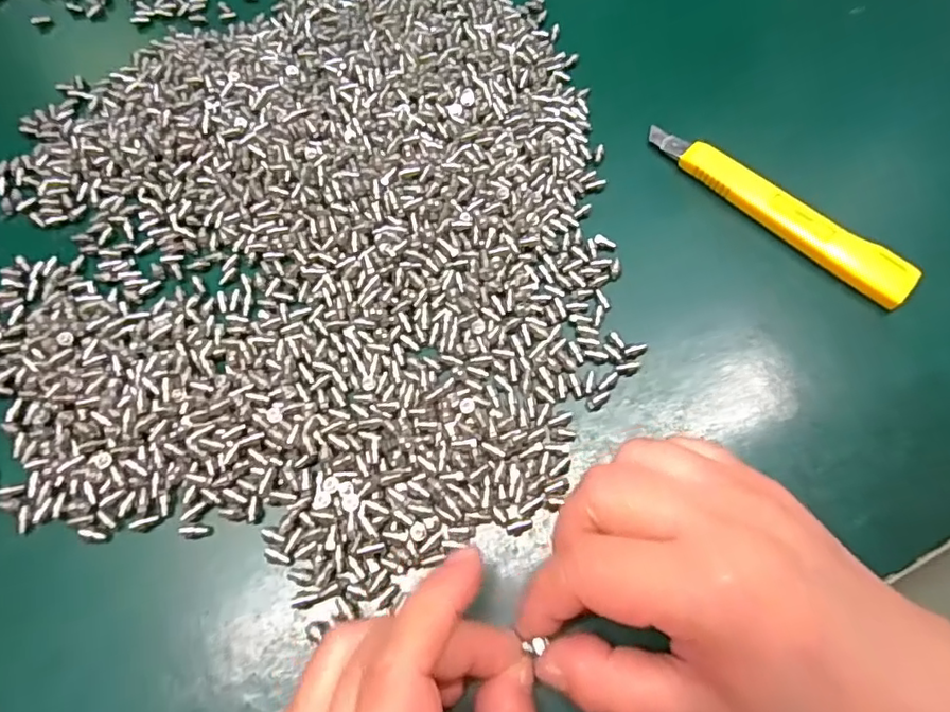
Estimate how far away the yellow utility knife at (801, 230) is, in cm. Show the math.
Edge pixels: (649, 131), (910, 293)
Real size across the view ≈ 14.2 cm
Size in the image = sqrt((910 - 649)^2 + (293 - 131)^2) = 307 px
Focal length ≈ 620 px
Distance = focal length * real size / size in the image = 620 * 14.2 / 307 = 28.7 cm
